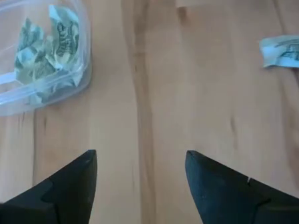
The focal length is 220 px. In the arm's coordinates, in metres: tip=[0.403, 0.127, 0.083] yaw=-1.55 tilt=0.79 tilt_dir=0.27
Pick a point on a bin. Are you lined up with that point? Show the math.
Bin: at (7, 60)
Spot straight below the gripper: (156, 179)
Offset right in the picture ≈ -0.154 m
Offset up in the picture ≈ 0.132 m
Picture right, in the arm's axes = (cos(yaw), sin(yaw)) = (cos(-1.55), sin(-1.55)) = (0.021, -1.000)
Picture up, in the arm's axes = (-sin(yaw), cos(yaw)) = (1.000, 0.021)
Move = offset right × picture right + offset up × picture up = -0.154 × (0.021, -1.000) + 0.132 × (1.000, 0.021) = (0.129, 0.157) m
Goal = tip + move = (0.403, 0.127) + (0.129, 0.157) = (0.532, 0.284) m
Distance to move = √(0.129² + 0.157²) = 0.203 m
Lined up (within 0.02 m)? 0.203 ≥ 0.02, so no
